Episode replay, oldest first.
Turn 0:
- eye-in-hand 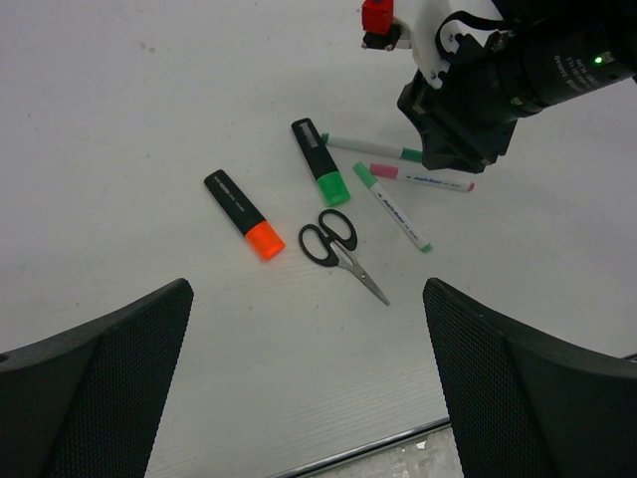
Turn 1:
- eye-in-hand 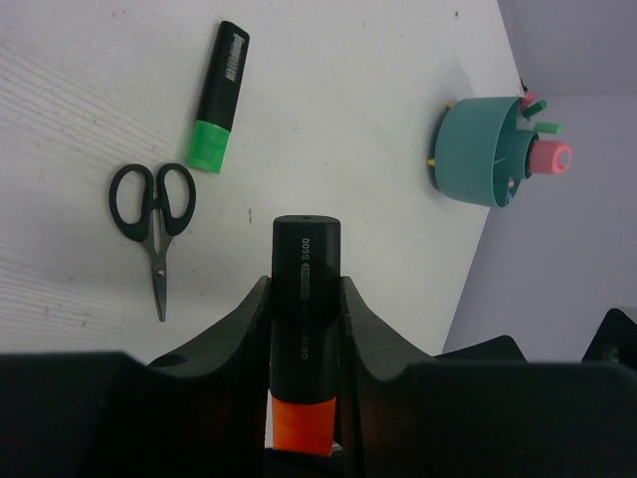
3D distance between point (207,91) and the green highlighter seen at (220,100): 10 mm
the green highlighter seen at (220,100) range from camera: 270 mm
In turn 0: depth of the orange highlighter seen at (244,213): 381 mm
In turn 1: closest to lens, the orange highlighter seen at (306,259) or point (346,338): Point (346,338)
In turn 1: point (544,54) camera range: 720 mm
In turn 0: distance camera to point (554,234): 450 mm
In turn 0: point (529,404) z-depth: 77 mm
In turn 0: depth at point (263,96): 438 mm
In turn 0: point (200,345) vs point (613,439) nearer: Point (613,439)
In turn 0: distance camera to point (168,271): 368 mm
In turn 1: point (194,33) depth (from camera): 260 mm
